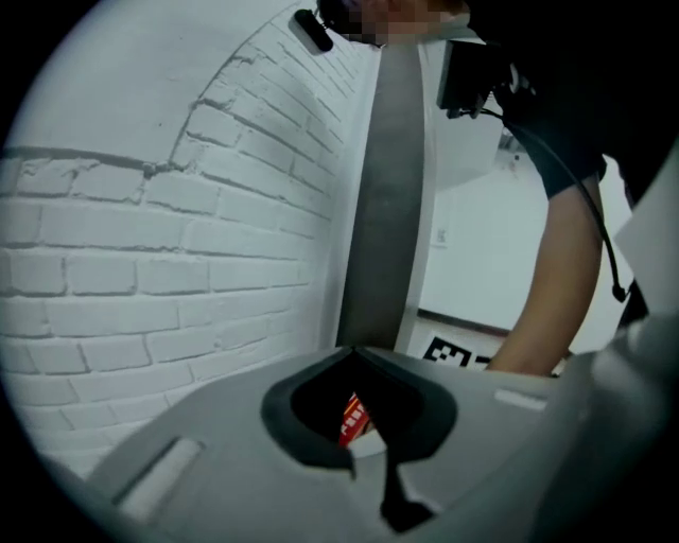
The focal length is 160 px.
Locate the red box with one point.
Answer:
(353, 421)

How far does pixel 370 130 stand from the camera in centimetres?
43.9

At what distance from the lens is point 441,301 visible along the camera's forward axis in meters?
2.248

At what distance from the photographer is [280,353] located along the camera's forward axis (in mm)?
364

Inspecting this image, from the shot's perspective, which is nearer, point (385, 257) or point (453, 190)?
point (385, 257)

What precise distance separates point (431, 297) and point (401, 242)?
2.343m

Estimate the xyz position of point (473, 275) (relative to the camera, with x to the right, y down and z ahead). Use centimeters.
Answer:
(196.9, 7.4, 200.0)

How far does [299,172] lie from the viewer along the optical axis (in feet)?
1.057

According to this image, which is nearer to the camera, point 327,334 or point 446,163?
point 327,334

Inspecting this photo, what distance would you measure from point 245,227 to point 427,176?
49.3 cm

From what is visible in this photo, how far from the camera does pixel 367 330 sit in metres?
0.484

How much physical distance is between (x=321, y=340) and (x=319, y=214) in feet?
1.277

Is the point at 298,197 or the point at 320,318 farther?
the point at 320,318

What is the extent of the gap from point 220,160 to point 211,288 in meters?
0.211

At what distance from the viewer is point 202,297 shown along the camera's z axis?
209 millimetres

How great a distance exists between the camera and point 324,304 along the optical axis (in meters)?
0.481

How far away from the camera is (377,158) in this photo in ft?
1.445

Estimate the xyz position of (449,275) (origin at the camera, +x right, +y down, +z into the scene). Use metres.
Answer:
(1.652, 0.076, 2.198)
